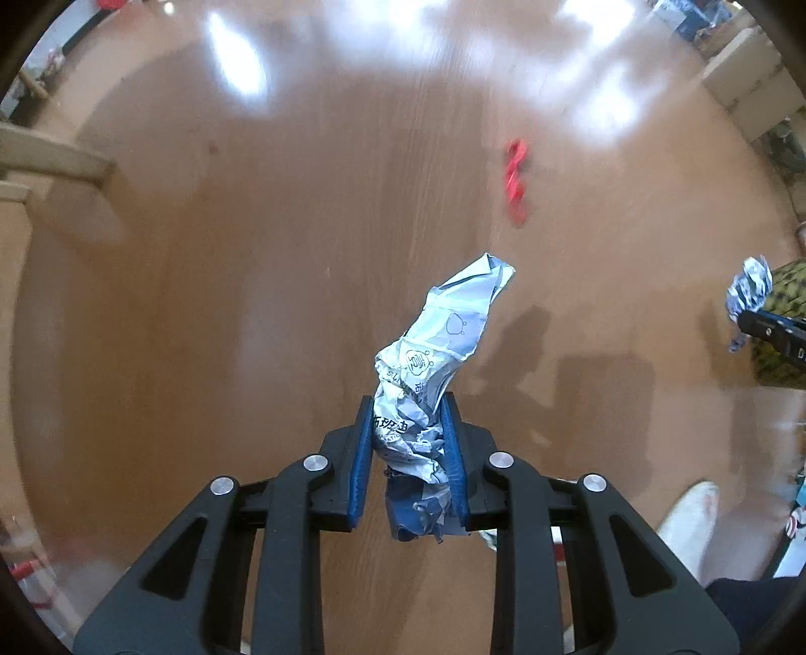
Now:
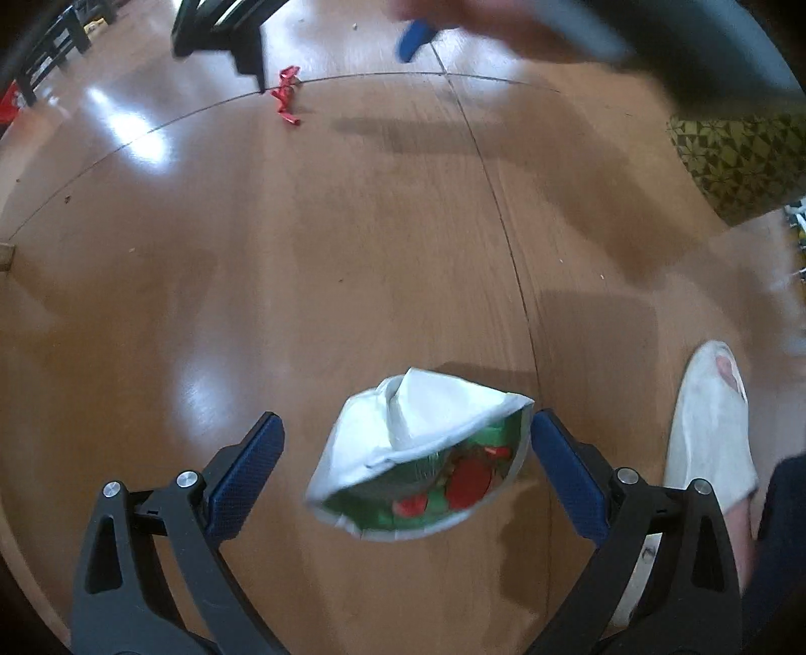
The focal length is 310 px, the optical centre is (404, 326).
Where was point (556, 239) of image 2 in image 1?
[653, 384]
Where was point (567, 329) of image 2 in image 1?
[637, 442]
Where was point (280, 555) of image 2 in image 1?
[434, 548]
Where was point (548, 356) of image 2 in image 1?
[623, 455]
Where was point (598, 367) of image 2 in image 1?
[642, 467]
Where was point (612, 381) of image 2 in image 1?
[645, 477]
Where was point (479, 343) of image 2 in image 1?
[597, 440]
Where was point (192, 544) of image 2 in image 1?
on the gripper
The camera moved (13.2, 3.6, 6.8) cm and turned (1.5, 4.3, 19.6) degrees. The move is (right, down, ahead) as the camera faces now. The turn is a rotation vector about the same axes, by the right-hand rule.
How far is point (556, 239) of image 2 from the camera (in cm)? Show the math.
In image 1: (653, 384)
Lens distortion: too large to triangulate
Depth by eye ≈ 17.0 cm
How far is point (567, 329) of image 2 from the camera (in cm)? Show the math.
In image 1: (637, 442)
Lens distortion: too large to triangulate
Depth by eye ≈ 16.1 cm
